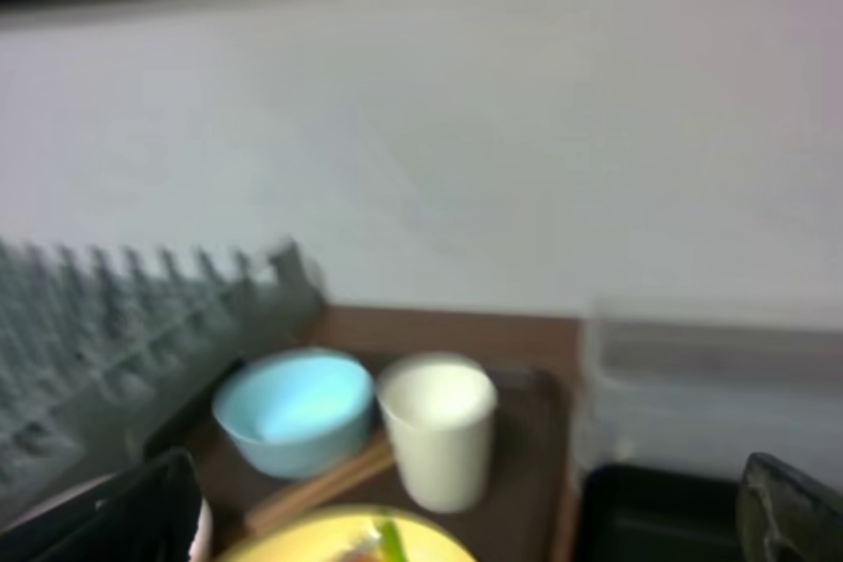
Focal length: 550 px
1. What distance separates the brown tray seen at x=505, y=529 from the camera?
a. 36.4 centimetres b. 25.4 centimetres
a
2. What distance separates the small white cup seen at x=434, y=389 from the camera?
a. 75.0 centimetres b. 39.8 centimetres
b
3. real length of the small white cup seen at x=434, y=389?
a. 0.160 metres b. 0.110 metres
b
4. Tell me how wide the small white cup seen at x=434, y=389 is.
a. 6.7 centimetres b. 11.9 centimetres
a
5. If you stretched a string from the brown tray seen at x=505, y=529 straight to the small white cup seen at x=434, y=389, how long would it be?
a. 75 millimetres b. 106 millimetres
b
